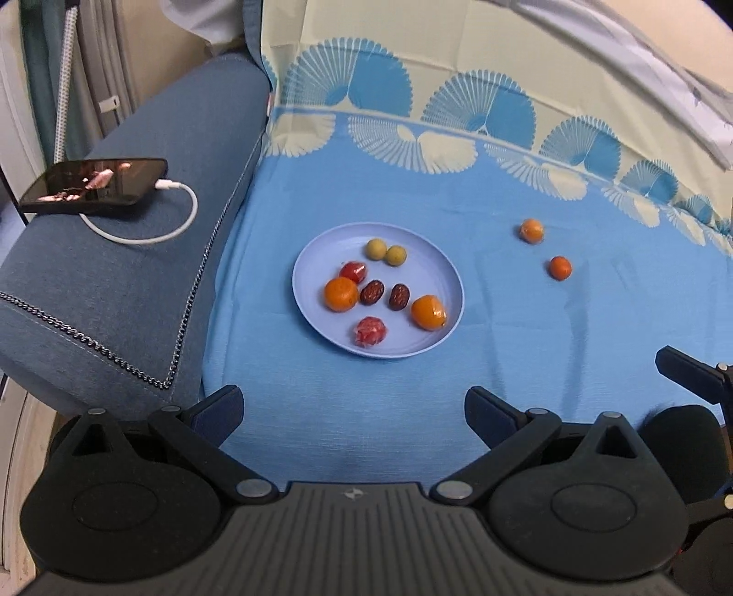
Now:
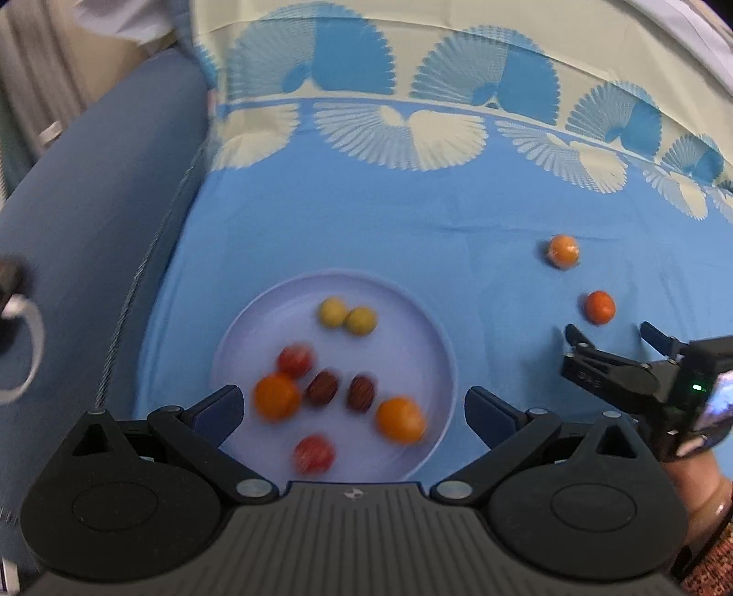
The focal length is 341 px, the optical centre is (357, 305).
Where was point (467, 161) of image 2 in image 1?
[462, 170]
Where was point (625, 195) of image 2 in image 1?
[584, 204]
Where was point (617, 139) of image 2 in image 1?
[581, 163]
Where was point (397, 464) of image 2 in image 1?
[427, 344]
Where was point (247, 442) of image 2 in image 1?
[317, 325]
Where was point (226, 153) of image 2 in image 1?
[275, 146]
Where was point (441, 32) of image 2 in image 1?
[449, 73]
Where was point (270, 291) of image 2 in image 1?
[332, 231]
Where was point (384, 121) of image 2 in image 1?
[400, 137]
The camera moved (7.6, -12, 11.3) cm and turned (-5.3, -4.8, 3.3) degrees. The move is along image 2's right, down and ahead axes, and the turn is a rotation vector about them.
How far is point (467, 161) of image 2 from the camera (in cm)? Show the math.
Same point in image 1: (462, 170)
Lens distortion: too large to triangulate
Depth by eye ≈ 44.1 cm
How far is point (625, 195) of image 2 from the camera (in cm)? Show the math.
Same point in image 1: (584, 204)
Lens distortion: too large to triangulate
Depth by eye ≈ 41.9 cm
